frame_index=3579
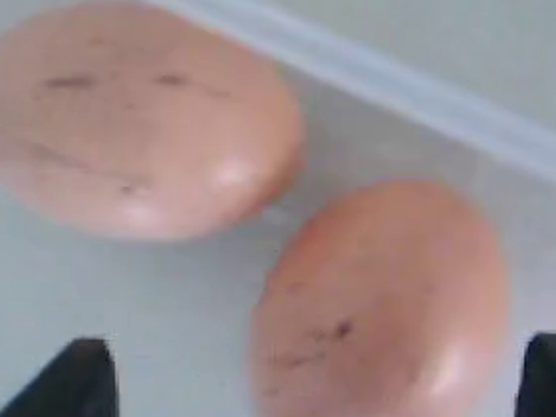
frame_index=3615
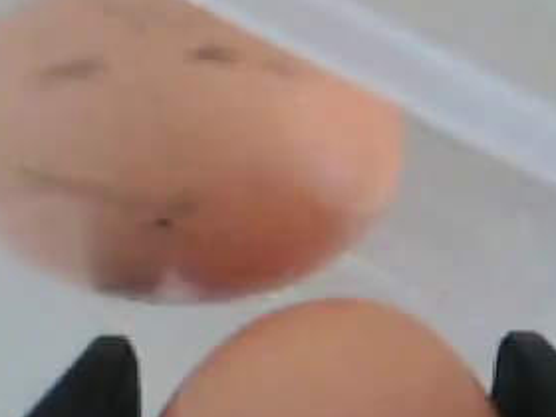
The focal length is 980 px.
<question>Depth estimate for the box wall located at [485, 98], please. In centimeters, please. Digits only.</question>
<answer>15.5</answer>
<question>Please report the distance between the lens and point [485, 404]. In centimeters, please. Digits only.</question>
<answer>10.0</answer>
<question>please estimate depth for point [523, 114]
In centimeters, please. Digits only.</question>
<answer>15.5</answer>
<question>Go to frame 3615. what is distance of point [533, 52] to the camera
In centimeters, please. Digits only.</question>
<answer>15.2</answer>
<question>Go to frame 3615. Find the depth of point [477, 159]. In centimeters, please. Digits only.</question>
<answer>15.9</answer>
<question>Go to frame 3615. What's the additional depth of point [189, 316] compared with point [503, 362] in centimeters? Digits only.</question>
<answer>5.6</answer>
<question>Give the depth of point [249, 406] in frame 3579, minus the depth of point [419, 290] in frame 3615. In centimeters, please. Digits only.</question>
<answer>4.6</answer>
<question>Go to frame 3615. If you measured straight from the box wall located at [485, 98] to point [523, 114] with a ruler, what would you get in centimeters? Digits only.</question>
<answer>0.7</answer>
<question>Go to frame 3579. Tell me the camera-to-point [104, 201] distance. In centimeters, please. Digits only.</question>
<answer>16.4</answer>
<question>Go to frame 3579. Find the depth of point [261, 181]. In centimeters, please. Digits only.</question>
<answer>16.0</answer>
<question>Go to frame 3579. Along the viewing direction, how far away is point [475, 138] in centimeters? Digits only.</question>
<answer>19.8</answer>
